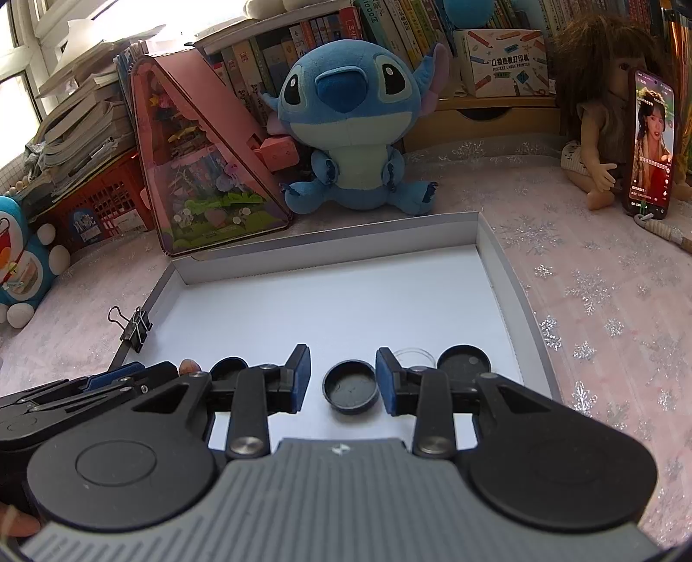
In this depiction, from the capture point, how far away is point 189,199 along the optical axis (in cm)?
34.8

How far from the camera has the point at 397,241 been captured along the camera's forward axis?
0.880 feet

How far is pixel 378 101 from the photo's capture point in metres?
0.27

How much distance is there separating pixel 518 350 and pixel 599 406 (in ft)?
0.23

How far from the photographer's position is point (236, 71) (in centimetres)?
36.2

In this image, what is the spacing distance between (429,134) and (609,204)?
0.787ft

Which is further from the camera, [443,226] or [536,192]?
[536,192]

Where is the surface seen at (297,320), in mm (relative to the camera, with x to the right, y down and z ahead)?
(-35, 35, 246)

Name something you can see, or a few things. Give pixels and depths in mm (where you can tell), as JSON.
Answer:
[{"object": "clear lid", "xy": [415, 357]}, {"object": "phone", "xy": [651, 146]}, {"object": "black cap", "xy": [351, 385], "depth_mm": 187}]

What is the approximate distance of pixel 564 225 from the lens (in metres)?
0.26

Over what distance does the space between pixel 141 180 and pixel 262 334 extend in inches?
14.18

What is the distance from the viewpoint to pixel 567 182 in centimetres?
30.7

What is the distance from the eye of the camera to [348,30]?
30.8 cm

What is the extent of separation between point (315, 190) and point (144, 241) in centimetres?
30.7

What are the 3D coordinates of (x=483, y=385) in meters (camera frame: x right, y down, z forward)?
(0.039, 0.031, 0.080)

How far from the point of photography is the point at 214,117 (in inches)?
11.46

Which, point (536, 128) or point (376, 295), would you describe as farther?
point (536, 128)

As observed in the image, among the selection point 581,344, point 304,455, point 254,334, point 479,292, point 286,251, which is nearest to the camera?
point 304,455
